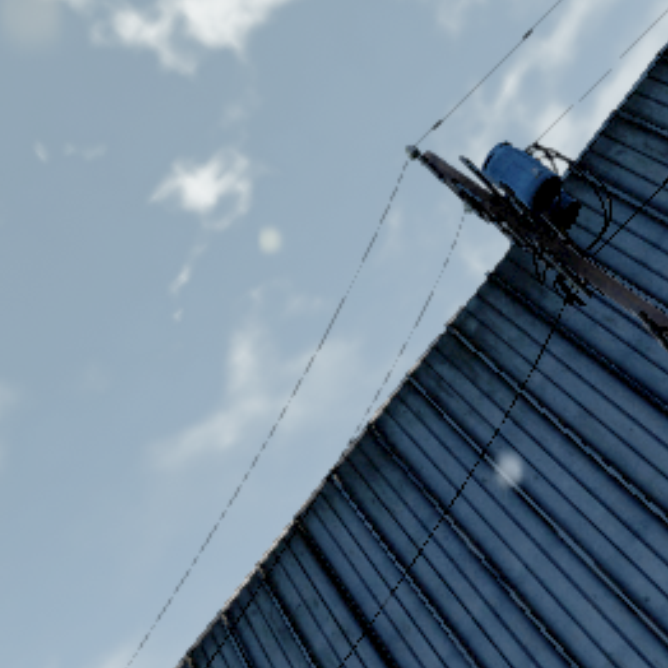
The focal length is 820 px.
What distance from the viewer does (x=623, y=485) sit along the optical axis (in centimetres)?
1418

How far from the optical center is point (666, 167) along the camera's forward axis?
625 inches

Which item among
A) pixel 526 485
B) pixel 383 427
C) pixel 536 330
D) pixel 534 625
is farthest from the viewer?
pixel 383 427

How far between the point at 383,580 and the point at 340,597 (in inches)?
46.8

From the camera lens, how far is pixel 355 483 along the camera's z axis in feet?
59.9

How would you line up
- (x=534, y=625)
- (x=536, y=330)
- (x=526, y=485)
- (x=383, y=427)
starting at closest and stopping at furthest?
(x=534, y=625), (x=526, y=485), (x=536, y=330), (x=383, y=427)

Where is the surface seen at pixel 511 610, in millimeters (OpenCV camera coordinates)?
(3289, 5058, 14744)

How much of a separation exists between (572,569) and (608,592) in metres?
0.76

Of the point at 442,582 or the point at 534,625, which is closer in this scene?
the point at 534,625

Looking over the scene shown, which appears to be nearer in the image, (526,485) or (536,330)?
(526,485)

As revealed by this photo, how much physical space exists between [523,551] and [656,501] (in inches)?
104

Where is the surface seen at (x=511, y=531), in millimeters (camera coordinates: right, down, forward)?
(3412, 3747, 15301)

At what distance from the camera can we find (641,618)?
43.3ft

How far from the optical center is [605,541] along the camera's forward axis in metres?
14.0

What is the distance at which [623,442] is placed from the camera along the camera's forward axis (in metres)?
14.5

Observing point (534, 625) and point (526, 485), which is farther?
point (526, 485)

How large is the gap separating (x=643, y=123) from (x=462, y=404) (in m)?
6.86

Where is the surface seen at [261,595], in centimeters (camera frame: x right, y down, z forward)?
(-161, 603, 1891)

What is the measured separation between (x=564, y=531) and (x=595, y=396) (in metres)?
2.58

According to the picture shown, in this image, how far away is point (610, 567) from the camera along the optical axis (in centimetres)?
1382

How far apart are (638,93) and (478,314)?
18.9 feet

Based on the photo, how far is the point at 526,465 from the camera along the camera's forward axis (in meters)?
15.6

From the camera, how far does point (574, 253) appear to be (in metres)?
9.43
